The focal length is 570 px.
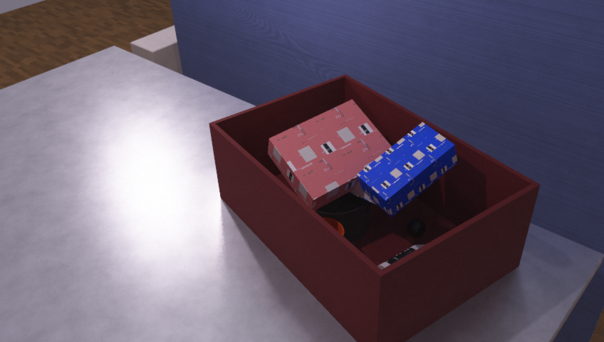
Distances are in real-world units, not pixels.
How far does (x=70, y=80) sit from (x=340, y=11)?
0.98 meters

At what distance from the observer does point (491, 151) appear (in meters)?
1.68

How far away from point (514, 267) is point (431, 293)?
26.8cm

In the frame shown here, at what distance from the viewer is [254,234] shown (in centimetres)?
133.2

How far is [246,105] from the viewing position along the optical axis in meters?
1.83

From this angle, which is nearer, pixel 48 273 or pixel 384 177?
pixel 384 177

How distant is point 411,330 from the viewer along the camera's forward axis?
1067 mm

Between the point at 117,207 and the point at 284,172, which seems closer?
the point at 284,172

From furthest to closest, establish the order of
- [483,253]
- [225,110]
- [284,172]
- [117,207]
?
[225,110] → [117,207] → [284,172] → [483,253]

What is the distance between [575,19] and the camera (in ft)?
4.43

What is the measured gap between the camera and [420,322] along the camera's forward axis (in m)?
1.07

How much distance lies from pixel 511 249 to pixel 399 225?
0.874 feet

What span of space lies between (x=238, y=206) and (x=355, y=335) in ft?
1.44

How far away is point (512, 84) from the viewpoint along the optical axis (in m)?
1.53

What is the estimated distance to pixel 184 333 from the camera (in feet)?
3.64

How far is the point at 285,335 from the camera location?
109.5 cm

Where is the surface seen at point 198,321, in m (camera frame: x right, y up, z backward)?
(-0.205, -0.298, -1.131)

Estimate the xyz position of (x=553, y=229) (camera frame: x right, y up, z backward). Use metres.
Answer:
(0.730, -0.169, -1.662)

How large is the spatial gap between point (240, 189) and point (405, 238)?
392 mm

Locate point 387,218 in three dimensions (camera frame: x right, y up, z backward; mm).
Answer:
(204, -112, -1357)

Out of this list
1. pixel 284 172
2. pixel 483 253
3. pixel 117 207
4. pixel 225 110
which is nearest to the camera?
pixel 483 253

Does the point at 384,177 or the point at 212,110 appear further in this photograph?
the point at 212,110

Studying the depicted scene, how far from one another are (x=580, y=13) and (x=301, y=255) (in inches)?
34.01
